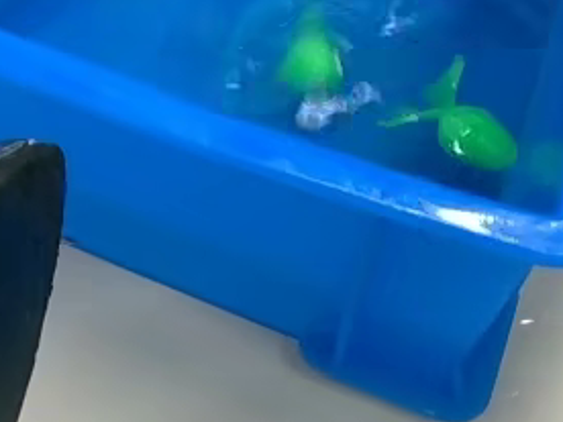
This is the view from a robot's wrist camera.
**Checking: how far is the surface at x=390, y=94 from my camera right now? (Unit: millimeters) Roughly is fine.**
About 244 mm

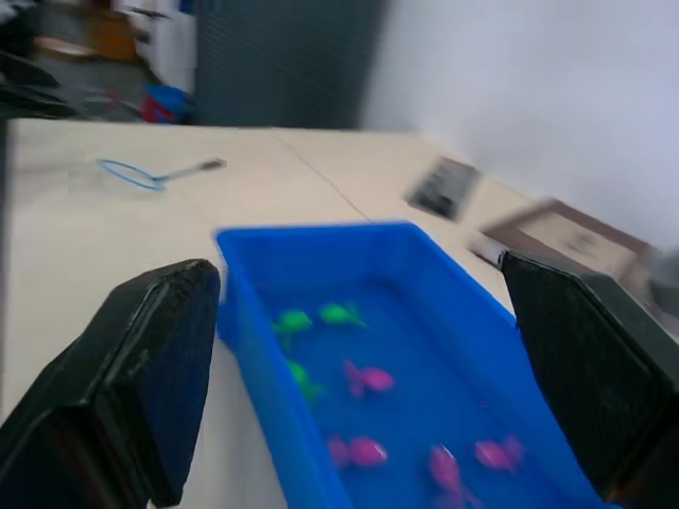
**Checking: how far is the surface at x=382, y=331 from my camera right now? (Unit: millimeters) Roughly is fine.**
About 338 mm

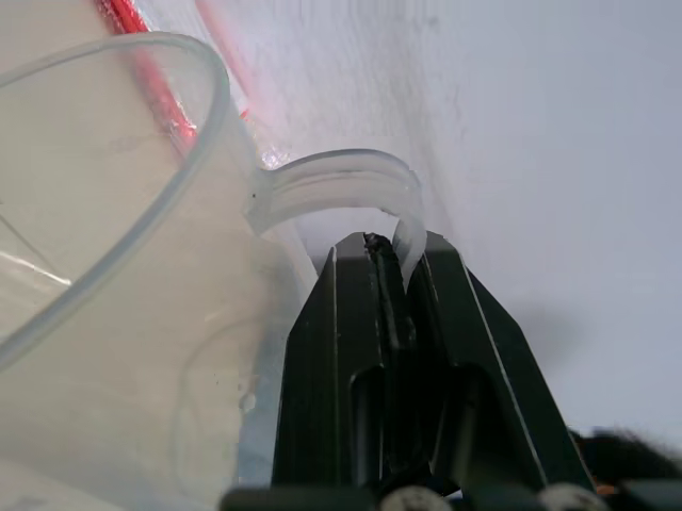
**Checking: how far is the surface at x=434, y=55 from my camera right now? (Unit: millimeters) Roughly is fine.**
About 477 mm

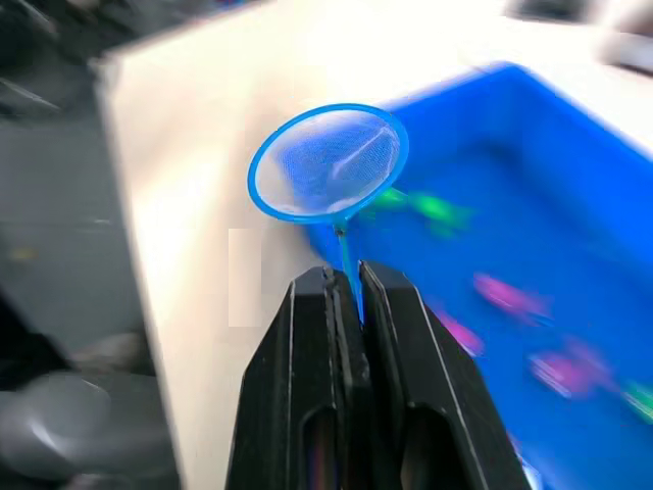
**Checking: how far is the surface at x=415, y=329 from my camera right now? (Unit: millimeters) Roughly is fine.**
About 67 mm

